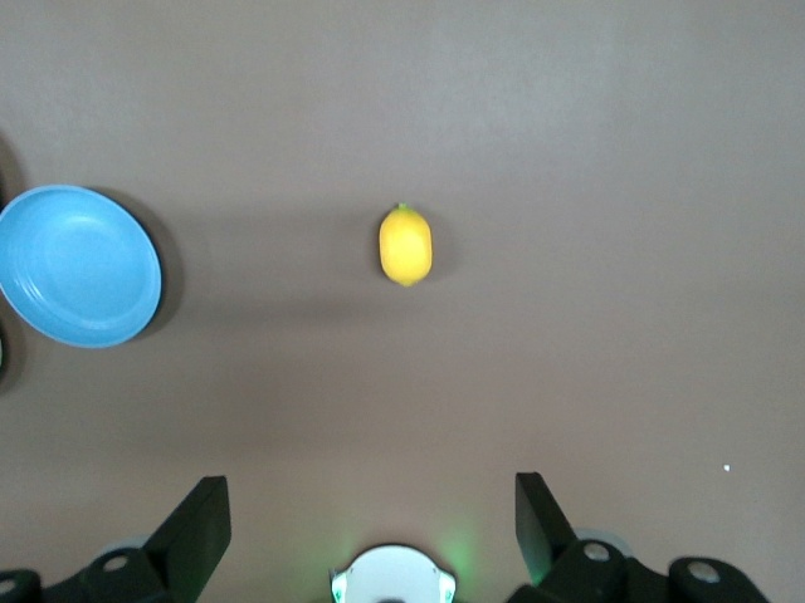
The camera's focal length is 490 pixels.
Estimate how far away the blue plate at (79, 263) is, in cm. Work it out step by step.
Physical size ≈ 19.8 cm
Edges: (80, 187), (80, 346)
Size in the image = 346 - 187 = 159 px
Distance from the camera = focal length × physical size / size in the image = 490 × 19.8 / 159 = 61.0 cm
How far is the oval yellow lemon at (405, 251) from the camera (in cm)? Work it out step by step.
Physical size ≈ 9.2 cm
Edges: (402, 203), (408, 285)
Size in the image = √((408 - 402)² + (285 - 203)²) = 82 px
Distance from the camera = focal length × physical size / size in the image = 490 × 9.2 / 82 = 55.0 cm
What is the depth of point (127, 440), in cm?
67.7
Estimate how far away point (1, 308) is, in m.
0.616
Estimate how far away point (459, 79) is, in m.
0.533
